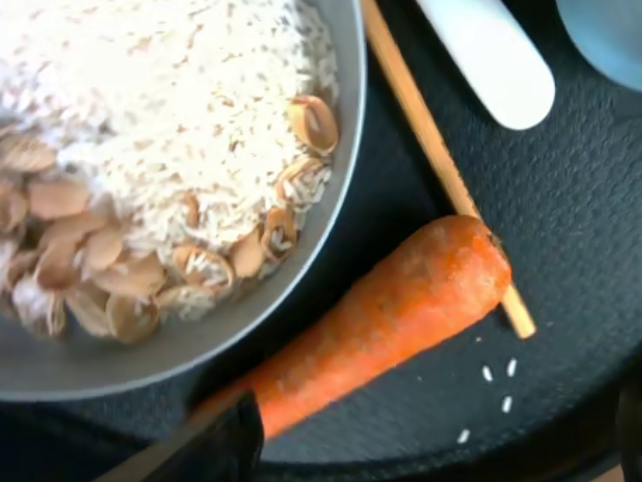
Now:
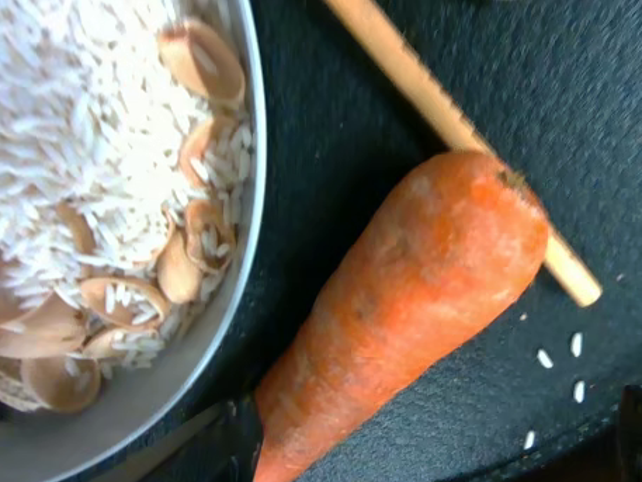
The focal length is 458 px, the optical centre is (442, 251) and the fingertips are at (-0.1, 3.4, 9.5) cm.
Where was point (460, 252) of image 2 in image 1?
[457, 277]
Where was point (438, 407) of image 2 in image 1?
[400, 397]
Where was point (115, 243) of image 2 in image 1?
[215, 225]
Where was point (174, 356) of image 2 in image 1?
[225, 315]
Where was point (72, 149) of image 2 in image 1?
[210, 157]
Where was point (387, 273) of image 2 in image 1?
[407, 282]
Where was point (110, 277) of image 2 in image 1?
[197, 248]
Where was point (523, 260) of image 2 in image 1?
[493, 291]
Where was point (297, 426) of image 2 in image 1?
[312, 379]
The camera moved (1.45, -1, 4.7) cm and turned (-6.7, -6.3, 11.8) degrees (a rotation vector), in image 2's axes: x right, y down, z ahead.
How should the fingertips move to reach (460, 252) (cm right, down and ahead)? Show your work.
In image 1: (457, 277)
Lens distortion: small
Corrected for the turn = (457, 277) rotated by (6.7, 6.3, -11.8) degrees = (507, 215)
Parallax in x = 507 - 460 = 47 px
Pixels from centre = 507 - 442 = 65 px
Depth = (focal length * move right - pixels from centre * move ahead) / parallax = (458 * 1.45 - 65 * 4.7) / 47 = (664.1 - 305.5) / 47 = 358.6 / 47 = 7.6 cm
Right of the camera = (x - centre x) * depth / focal length = (460 - 442) * 7.6 / 458 = 0.3 cm
Down from the camera = (y - centre y) * depth / focal length = (252 - 251) * 7.6 / 458 = 0.0 cm
From the fingertips = (right, down, depth) - fingertips = (0.3, 0.0, 7.6) - (-0.1, 3.4, 9.5) = (0.4, -3.4, -1.9) cm
Between the fingers? no
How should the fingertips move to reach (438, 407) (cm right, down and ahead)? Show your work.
In image 1: (400, 397)
Lens distortion: small
Corrected for the turn = (400, 397) rotated by (6.7, 6.3, -11.8) degrees = (475, 340)
Parallax in y = 340 - 407 = -67 px
Pixels from centre = 340 - 251 = 89 px
Depth = (focal length * move down - pixels from centre * move ahead) / parallax = (458 * (-1) - 89 * 4.7) / (-67) = (-458 - 418.3) / (-67) = -876.3 / (-67) = 13.1 cm
Right of the camera = (x - centre x) * depth / focal length = (438 - 442) * 13.1 / 458 = -0.1 cm
Down from the camera = (y - centre y) * depth / focal length = (407 - 251) * 13.1 / 458 = 4.5 cm
From the fingertips = (right, down, depth) - fingertips = (-0.1, 4.5, 13.1) - (-0.1, 3.4, 9.5) = (0.0, 1.1, 3.6) cm
Between the fingers? no
